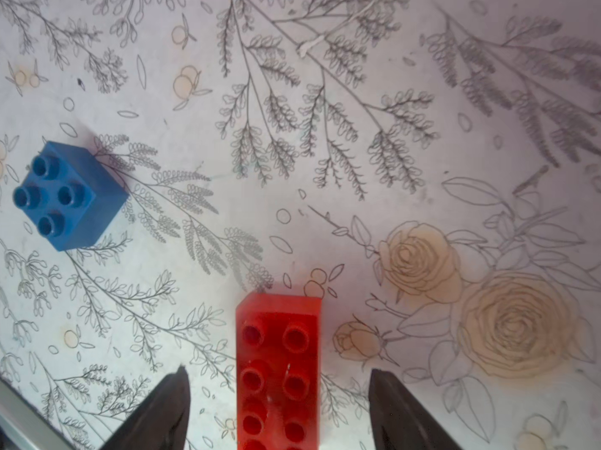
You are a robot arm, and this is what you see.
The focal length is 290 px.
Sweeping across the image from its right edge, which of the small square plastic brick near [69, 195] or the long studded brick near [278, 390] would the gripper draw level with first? the long studded brick
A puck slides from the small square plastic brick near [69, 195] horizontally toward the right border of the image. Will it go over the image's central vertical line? yes
